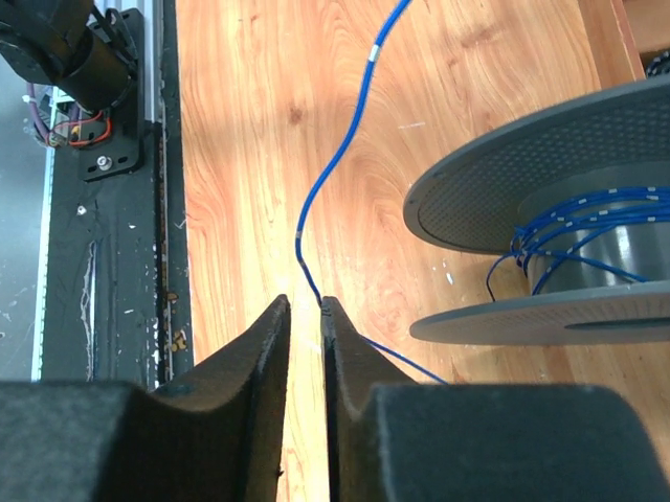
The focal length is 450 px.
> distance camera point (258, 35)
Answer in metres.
The camera sees point (258, 35) at a depth of 0.443 m.
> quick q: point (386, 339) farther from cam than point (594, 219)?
Yes
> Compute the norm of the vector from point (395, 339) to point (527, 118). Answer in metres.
The distance of point (395, 339) from point (527, 118) is about 0.207 m.
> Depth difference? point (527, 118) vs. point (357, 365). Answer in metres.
The depth gap between point (357, 365) and the farther point (527, 118) is 0.067 m.
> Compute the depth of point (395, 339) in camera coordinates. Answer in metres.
Relative to the camera, point (395, 339) sits at a depth of 0.330 m.
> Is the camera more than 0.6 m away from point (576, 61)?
No
